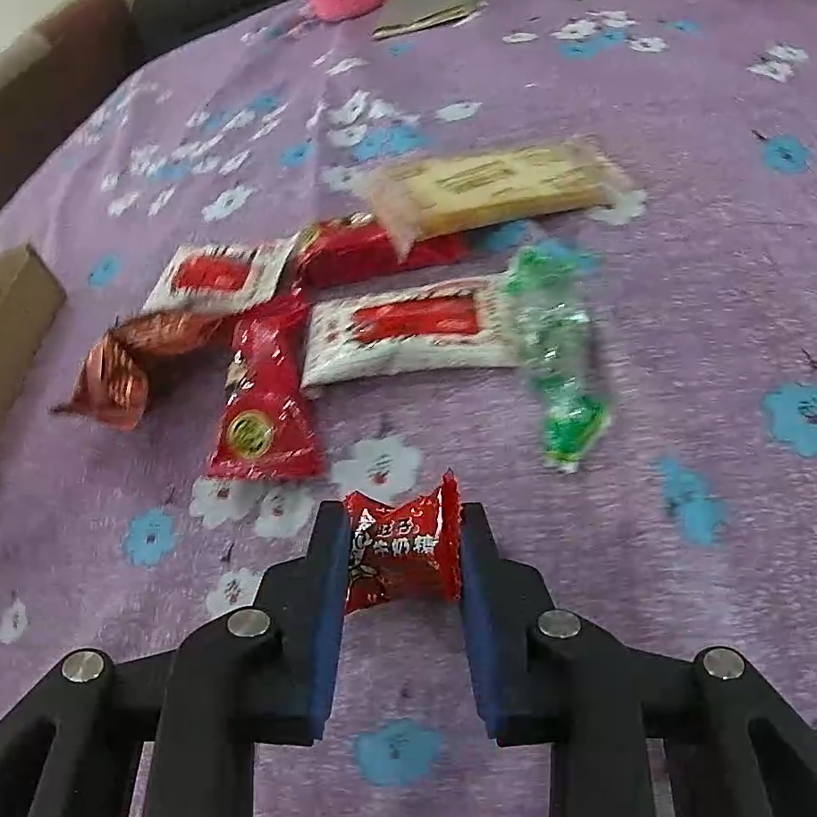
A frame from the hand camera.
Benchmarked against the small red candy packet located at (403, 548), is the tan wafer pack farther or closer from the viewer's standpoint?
farther
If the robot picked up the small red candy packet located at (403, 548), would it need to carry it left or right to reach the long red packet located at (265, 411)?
left
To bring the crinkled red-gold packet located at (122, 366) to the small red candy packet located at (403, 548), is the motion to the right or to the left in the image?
right
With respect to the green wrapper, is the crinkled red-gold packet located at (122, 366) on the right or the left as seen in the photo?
left
